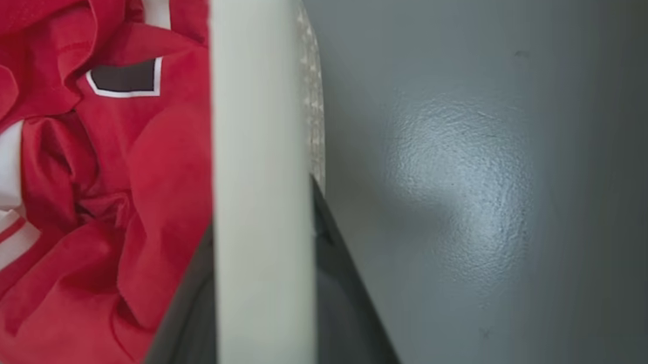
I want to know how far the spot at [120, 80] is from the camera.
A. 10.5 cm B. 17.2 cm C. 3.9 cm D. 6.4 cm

B

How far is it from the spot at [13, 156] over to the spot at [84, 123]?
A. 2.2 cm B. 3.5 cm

B

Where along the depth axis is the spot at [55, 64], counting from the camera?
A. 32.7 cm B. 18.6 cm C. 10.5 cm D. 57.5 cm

B

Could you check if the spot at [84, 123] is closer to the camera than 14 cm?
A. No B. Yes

A

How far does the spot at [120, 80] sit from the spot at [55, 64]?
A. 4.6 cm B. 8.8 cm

A

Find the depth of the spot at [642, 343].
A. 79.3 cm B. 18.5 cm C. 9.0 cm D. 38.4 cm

B

